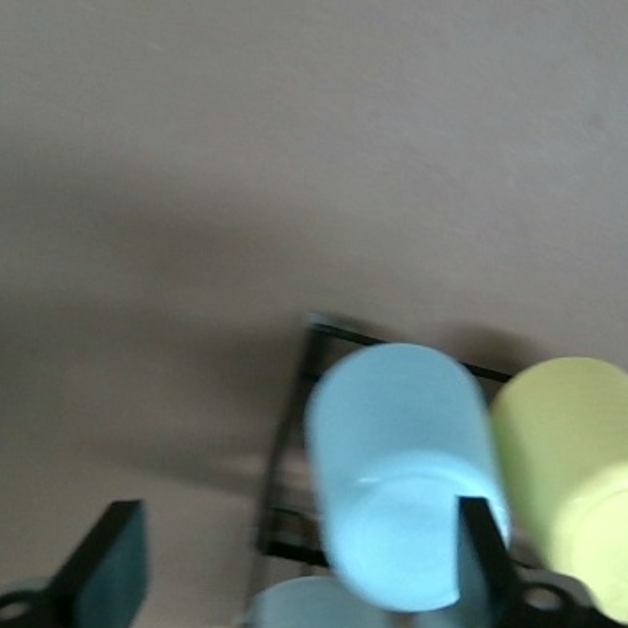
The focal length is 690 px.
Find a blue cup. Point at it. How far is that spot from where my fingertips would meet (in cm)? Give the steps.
Where the fingertips would meet: pixel (302, 524), depth ≈ 16.4 cm
Blue cup: pixel (392, 479), depth ≈ 21.8 cm
Ahead = object depth − fingertip depth = 21.8 − 16.4 = 5.4 cm
Right of the fingertips ≈ 2.5 cm
Down from the fingertips ≈ 0.6 cm
Straight-line distance = √(ahead² + right² + down²) = √(5.4² + 2.5² + 0.6²) = 6.0 cm
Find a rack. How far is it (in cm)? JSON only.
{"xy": [296, 436], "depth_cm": 37.8}
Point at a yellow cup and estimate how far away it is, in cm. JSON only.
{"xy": [607, 490], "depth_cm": 22.0}
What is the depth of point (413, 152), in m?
0.356
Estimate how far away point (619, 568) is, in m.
0.224
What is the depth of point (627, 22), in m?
0.349
